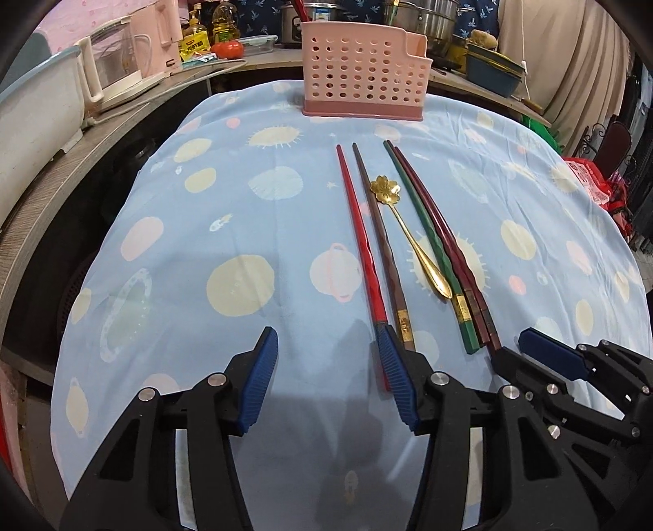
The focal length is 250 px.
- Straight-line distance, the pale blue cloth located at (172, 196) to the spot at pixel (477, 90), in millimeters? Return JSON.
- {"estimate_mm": 791}
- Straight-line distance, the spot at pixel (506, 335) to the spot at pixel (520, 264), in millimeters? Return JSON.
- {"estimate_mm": 74}
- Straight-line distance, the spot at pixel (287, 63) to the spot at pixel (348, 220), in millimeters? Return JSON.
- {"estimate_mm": 583}
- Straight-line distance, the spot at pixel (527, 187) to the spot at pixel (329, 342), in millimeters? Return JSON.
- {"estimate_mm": 308}
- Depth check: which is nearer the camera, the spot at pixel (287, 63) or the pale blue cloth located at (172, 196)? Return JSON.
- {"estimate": "pale blue cloth located at (172, 196)"}
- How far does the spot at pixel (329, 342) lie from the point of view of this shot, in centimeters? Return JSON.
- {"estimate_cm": 13.7}
